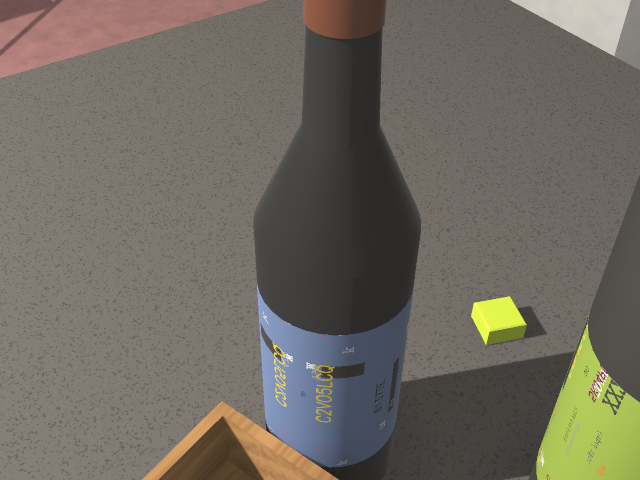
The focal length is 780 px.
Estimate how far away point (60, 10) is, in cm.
232.1
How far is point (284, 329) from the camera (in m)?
0.362
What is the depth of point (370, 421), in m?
0.407
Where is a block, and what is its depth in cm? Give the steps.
Pixel: (498, 320)
Endpoints: (476, 324), (521, 315)
Span in pixels = sqrt((521 - 476)^2 + (324 - 315)^2) = 46 px
Actual span: about 3.1 cm
Depth = focal length * actual span / span in pixels = 780 * 3.1 / 46 = 52.6 cm
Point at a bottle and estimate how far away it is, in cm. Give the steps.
Pixel: (337, 256)
Endpoints: (254, 240), (419, 240)
Span in pixels = 419 - 254 = 165 px
Actual span: about 7.2 cm
Depth = focal length * actual span / span in pixels = 780 * 7.2 / 165 = 34.0 cm
